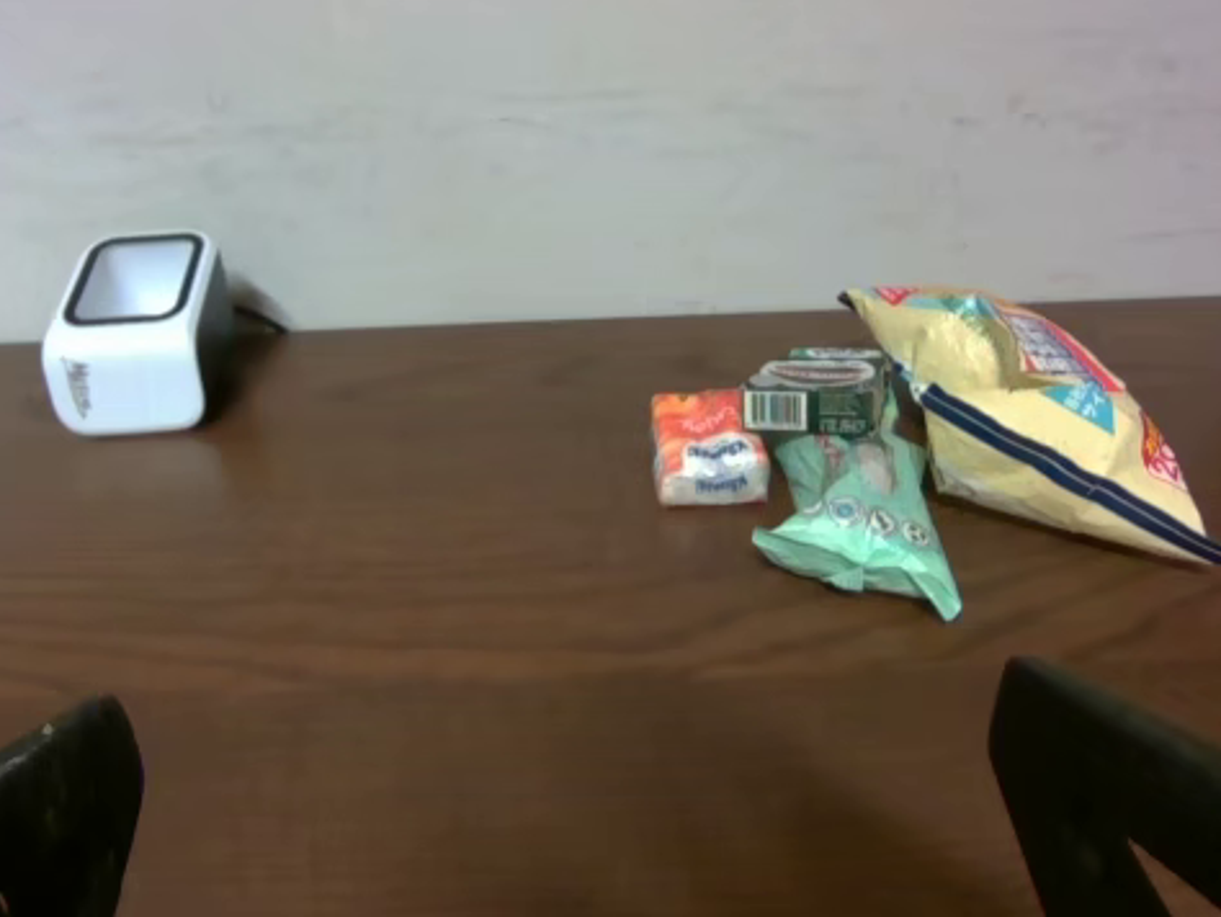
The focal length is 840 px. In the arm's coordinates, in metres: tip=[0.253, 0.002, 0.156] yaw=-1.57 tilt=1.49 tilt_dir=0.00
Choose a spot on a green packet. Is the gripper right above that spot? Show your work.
Green packet: pixel (856, 542)
Spot straight below the gripper: below the image
Offset right in the image ≈ 0.121 m
Offset up in the image ≈ 0.212 m
Image right, in the arm's axes = (cos(yaw), sin(yaw)) = (cos(-1.57), sin(-1.57)) = (0.001, -1.000)
Image up, in the arm's axes = (-sin(yaw), cos(yaw)) = (1.000, 0.001)
Move = offset right · image right + offset up · image up = 0.121 · (0.001, -1.000) + 0.212 · (1.000, 0.001) = (0.212, -0.121) m
New position = tip + move = (0.253, 0.002) + (0.212, -0.121) = (0.465, -0.119) m
Distance to move = √(0.212² + (-0.121)²) = 0.244 m
Lined up (within 0.02 m)? 0.244 ≥ 0.02, so no
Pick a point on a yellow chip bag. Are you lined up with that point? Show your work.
Yellow chip bag: pixel (1052, 452)
Spot straight below the gripper: below the image
Offset right in the image ≈ 0.208 m
Offset up in the image ≈ 0.239 m
Image right, in the arm's axes = (cos(yaw), sin(yaw)) = (cos(-1.57), sin(-1.57)) = (0.001, -1.000)
Image up, in the arm's axes = (-sin(yaw), cos(yaw)) = (1.000, 0.001)
Move = offset right · image right + offset up · image up = 0.208 · (0.001, -1.000) + 0.239 · (1.000, 0.001) = (0.239, -0.208) m
New position = tip + move = (0.253, 0.002) + (0.239, -0.208) = (0.492, -0.206) m
Distance to move = √(0.239² + (-0.208)²) = 0.317 m
Lined up (within 0.02 m)? 0.317 ≥ 0.02, so no
